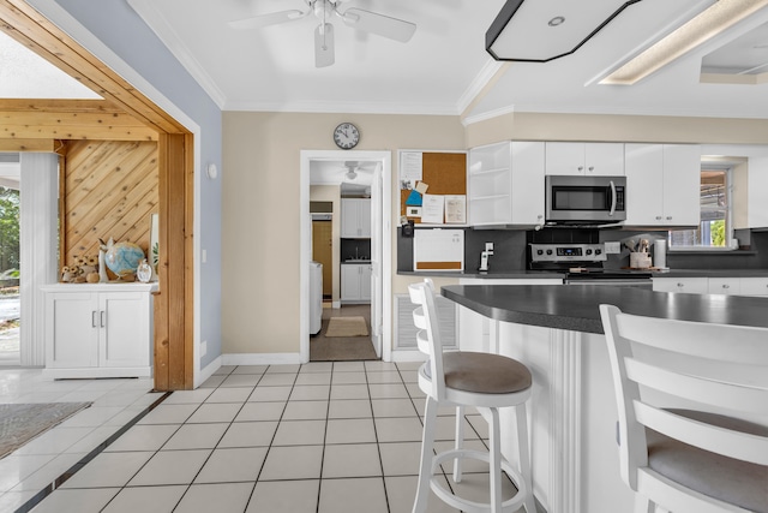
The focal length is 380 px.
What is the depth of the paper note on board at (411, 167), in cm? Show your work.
Edges: (410, 150), (410, 189)
True span ≈ 38.6 cm
Span in pixels = 189 − 150 = 39 px
Depth = focal length × true span / span in pixels = 380 × 38.6 / 39 = 376.1 cm
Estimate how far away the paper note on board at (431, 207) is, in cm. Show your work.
Edges: (432, 194), (432, 223)
True span ≈ 28.5 cm
Span in pixels = 223 − 194 = 29 px
Depth = focal length × true span / span in pixels = 380 × 28.5 / 29 = 373.4 cm
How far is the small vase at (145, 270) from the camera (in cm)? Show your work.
Edges: (144, 258), (144, 283)
True span ≈ 21.7 cm
Span in pixels = 283 − 258 = 25 px
Depth = focal length × true span / span in pixels = 380 × 21.7 / 25 = 329.8 cm
